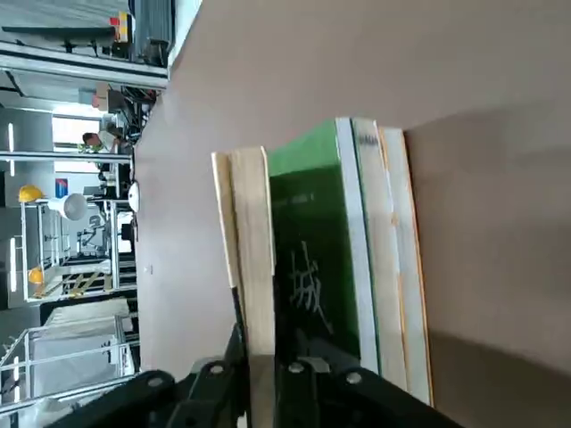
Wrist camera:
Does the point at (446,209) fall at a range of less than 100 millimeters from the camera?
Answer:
no
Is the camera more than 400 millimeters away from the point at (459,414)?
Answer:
no
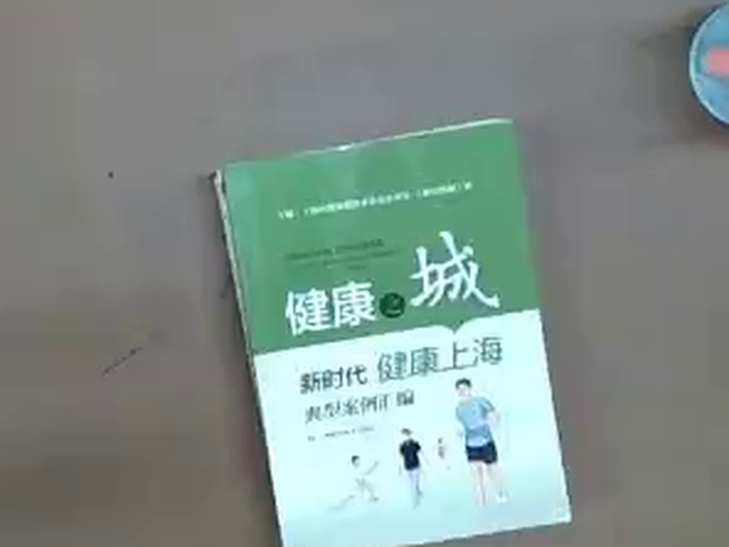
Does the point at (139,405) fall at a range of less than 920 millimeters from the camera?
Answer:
yes
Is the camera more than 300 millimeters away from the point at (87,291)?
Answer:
yes
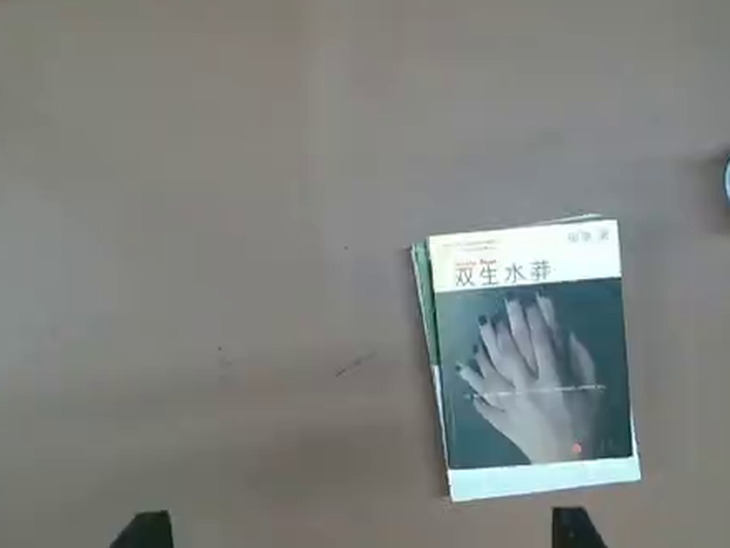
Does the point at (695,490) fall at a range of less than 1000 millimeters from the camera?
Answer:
yes
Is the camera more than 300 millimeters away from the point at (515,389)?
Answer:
yes
